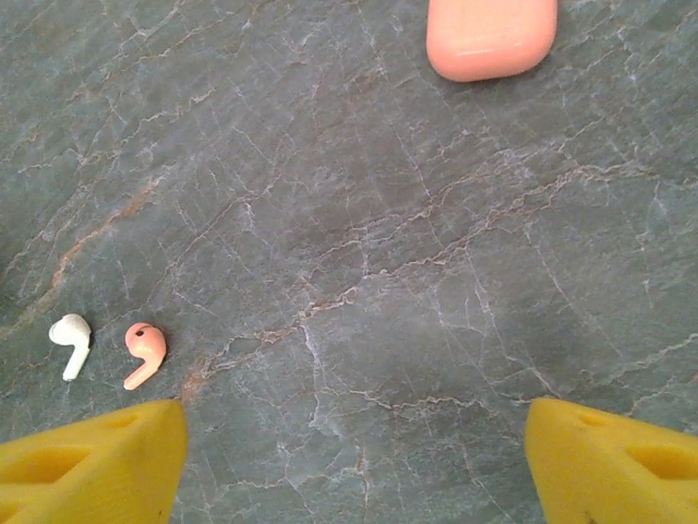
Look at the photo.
the pink case at [491, 35] observed depth = 147 millimeters.
the spot at [370, 353] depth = 162 millimeters.
the spot at [345, 81] observed depth = 186 millimeters.
the spot at [442, 438] distance from lens = 147 millimeters.
greater camera distance (the spot at [112, 401], the spot at [644, 69]) = The spot at [112, 401].
the spot at [206, 360] z-depth = 189 millimeters.
